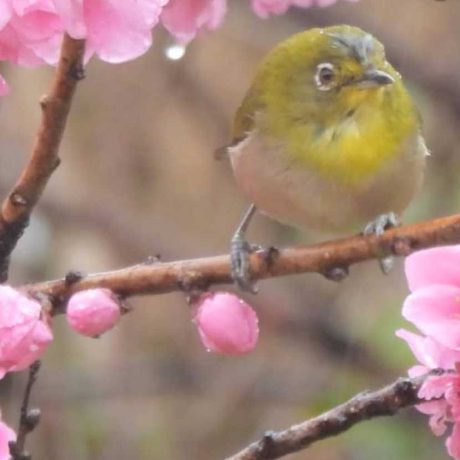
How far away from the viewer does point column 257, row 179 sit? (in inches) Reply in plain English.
Point column 257, row 179 has a depth from the camera of 23.3 in.
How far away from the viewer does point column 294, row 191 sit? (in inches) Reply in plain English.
Point column 294, row 191 has a depth from the camera of 22.9 in.
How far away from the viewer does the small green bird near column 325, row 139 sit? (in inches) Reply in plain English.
The small green bird near column 325, row 139 has a depth from the camera of 23.2 in.
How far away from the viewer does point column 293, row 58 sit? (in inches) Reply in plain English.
Point column 293, row 58 has a depth from the camera of 24.3 in.
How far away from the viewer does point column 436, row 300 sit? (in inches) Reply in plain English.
Point column 436, row 300 has a depth from the camera of 15.6 in.
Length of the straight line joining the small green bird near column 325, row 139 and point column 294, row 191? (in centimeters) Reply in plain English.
Measured point to point, the small green bird near column 325, row 139 and point column 294, row 191 are 1.7 cm apart.
